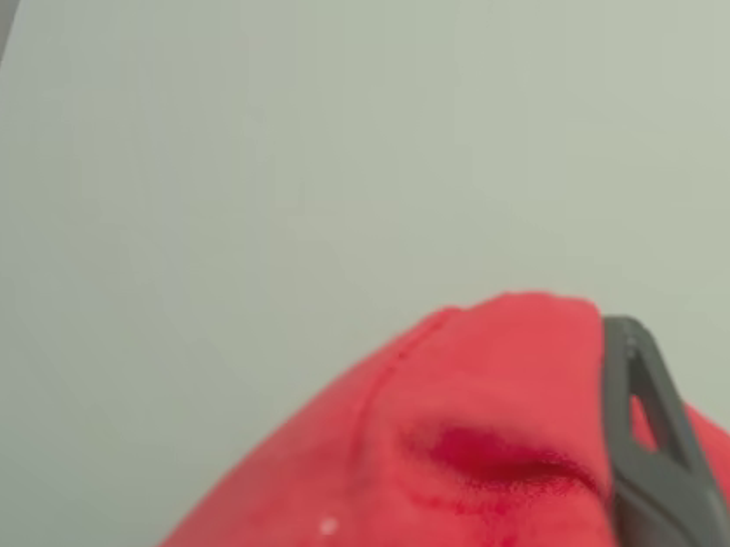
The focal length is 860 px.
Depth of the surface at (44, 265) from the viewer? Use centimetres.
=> 57 cm
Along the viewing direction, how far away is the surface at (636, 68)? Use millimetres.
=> 625 mm
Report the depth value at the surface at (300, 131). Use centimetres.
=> 57 cm
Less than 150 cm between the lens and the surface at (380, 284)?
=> Yes
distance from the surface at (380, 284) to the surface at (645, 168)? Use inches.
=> 9 in
